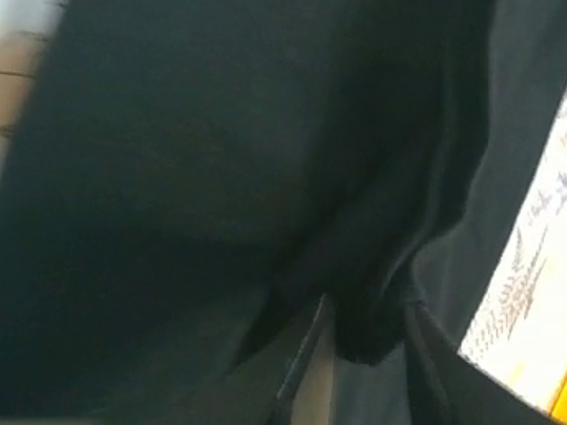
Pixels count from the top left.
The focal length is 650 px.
The Euclidean distance from the gripper fingertips to the black cloth at x=295, y=98 is 52 millimetres.
